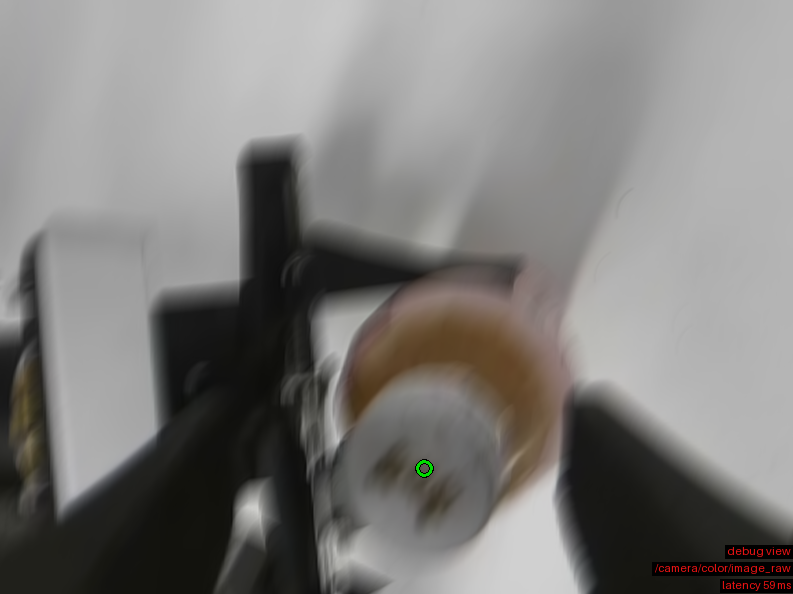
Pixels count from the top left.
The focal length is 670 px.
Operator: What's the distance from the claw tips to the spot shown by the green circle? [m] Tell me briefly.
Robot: That's about 0.007 m.
